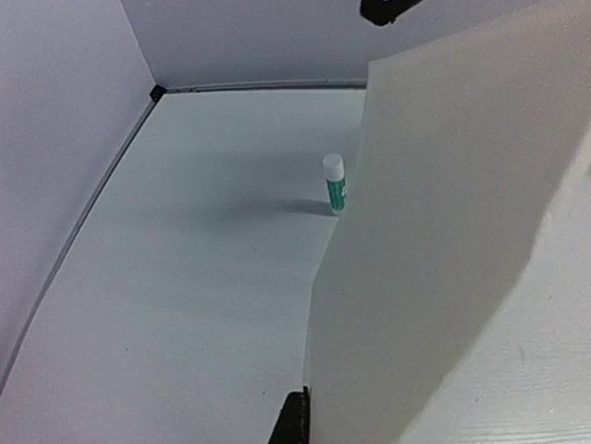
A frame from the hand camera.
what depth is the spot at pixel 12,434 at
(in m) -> 0.365 m
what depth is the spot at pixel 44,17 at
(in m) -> 0.449 m
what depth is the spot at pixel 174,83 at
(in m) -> 0.731 m
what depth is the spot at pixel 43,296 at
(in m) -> 0.485 m
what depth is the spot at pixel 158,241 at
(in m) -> 0.497 m
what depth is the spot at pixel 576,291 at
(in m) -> 0.353 m
